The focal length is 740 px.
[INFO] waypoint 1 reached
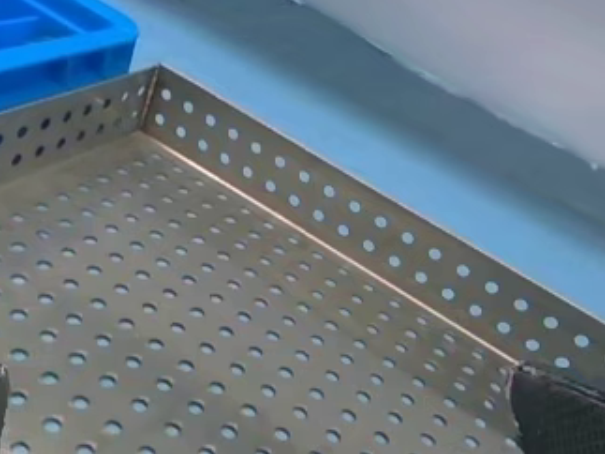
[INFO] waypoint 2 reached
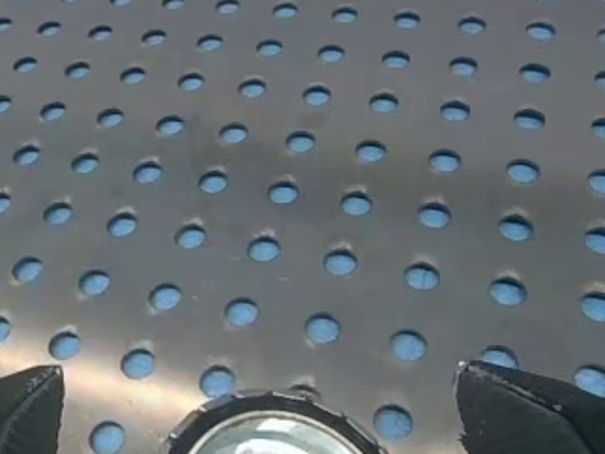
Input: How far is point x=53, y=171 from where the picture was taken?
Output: around 171mm
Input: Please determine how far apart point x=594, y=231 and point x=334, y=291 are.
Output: around 55mm
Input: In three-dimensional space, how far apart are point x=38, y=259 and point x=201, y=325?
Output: around 40mm
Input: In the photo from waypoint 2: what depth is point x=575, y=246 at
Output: around 159mm
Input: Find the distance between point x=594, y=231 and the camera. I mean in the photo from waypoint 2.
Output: around 162mm
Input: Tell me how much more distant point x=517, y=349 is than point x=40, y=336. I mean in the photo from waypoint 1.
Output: around 116mm
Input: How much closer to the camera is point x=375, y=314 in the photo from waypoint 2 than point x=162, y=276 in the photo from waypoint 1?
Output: 198mm
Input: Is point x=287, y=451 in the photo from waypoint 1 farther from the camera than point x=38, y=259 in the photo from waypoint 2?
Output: yes
